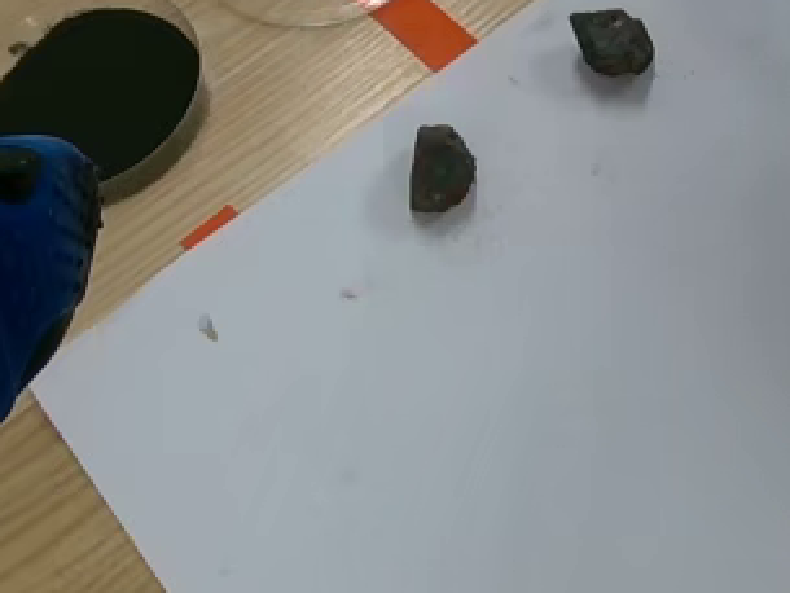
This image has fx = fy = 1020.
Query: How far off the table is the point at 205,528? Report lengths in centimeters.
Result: Its height is 0.0 cm.
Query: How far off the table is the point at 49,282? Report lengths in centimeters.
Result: Its height is 18.6 cm.
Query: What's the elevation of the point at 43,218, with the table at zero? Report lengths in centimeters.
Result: It's 19.2 cm up.
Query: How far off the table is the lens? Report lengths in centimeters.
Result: The camera is at 28.2 cm.
